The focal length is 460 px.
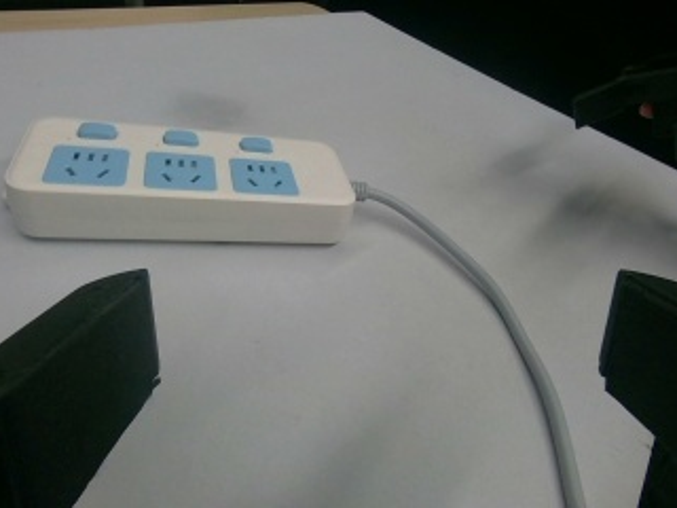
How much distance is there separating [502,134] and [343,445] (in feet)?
1.212

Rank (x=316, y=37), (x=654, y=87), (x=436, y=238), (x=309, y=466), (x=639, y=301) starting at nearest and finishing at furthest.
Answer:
(x=639, y=301)
(x=309, y=466)
(x=436, y=238)
(x=654, y=87)
(x=316, y=37)

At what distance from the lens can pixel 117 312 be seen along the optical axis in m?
0.076

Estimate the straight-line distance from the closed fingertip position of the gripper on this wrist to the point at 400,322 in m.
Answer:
0.131

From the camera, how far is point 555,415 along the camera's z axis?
8.42 inches

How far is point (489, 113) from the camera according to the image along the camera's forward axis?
48.4 cm

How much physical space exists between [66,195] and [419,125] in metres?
0.305

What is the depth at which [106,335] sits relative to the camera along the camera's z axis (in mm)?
73

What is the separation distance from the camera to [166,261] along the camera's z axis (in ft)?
0.752

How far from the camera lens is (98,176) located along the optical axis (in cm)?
21.5

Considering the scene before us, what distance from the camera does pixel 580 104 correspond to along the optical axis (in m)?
0.337

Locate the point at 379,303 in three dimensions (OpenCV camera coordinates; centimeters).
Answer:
(2.2, 2.6, 24.5)

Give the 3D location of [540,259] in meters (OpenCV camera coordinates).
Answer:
(0.138, 0.004, 0.314)

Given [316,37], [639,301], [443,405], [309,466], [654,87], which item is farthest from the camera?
[316,37]

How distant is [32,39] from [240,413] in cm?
35.1

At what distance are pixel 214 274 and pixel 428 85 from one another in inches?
14.44

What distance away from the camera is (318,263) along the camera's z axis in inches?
10.07

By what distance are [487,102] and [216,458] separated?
0.466 m

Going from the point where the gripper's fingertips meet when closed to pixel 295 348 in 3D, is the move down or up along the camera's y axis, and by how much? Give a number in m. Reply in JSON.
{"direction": "down", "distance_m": 0.036}

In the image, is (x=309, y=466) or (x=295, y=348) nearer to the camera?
(x=309, y=466)

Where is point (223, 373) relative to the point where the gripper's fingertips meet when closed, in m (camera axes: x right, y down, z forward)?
(-0.058, 0.043, 0.079)

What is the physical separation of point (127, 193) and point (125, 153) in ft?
0.113

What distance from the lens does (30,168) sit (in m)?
0.208

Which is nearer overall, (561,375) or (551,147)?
(561,375)

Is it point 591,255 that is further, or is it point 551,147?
point 551,147

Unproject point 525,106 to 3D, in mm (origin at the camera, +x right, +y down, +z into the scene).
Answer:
(216, -169, 528)

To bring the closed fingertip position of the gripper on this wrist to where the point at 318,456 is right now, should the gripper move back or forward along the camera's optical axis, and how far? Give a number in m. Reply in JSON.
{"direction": "forward", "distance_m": 0.064}
